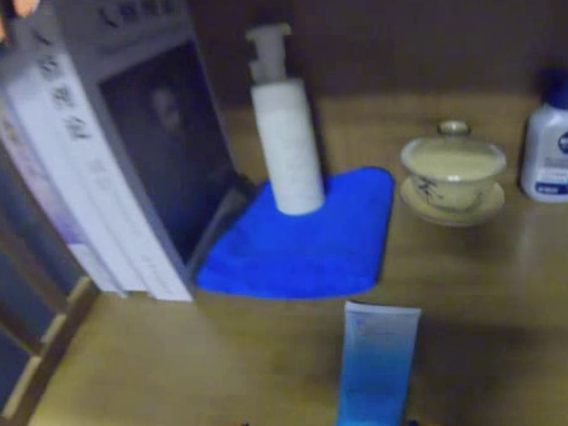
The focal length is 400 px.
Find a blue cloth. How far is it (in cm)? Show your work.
Location: (290, 256)
Endpoints: (226, 232), (385, 232)
Apparent span = 385 − 226 = 159 px
True span ≈ 12.6 cm
Depth = focal length × true span ÷ apparent span = 400 × 12.6 ÷ 159 = 31.7 cm
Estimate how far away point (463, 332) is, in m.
0.244
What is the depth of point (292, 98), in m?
0.278
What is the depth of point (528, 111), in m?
0.297
